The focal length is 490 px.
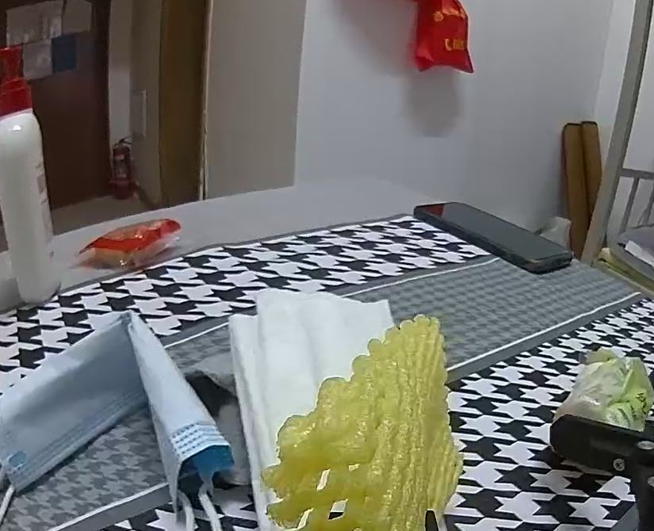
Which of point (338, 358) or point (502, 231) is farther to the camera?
point (502, 231)

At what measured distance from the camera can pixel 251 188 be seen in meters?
1.743

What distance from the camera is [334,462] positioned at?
7.9cm

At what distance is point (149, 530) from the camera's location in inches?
6.28

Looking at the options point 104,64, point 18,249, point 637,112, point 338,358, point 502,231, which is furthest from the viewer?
point 104,64

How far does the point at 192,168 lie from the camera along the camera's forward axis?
2765 mm

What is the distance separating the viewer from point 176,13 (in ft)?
7.796

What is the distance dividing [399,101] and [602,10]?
1.318 m

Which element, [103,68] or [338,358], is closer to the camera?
[338,358]

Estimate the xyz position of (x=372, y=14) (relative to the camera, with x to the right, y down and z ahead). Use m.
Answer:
(0.113, -0.788, 1.364)

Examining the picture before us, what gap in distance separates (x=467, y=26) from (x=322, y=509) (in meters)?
1.662

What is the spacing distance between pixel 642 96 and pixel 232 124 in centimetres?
182.4

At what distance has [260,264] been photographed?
1.282 feet

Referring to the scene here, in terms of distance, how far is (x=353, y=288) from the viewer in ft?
1.175

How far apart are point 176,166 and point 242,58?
1.233m

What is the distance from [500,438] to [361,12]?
4.678 ft

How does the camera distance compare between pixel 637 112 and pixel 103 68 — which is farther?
pixel 103 68

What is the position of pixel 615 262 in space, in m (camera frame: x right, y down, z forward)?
(0.864, -0.055, 1.308)

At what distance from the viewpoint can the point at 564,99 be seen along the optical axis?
6.455 ft

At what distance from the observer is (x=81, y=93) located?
3.202 meters

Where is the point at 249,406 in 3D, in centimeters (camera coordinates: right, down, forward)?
(-3.0, 5.2, 17.5)

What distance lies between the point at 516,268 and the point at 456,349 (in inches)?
6.43

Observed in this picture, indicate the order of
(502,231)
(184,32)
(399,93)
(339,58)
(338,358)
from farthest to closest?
(184,32), (399,93), (339,58), (502,231), (338,358)
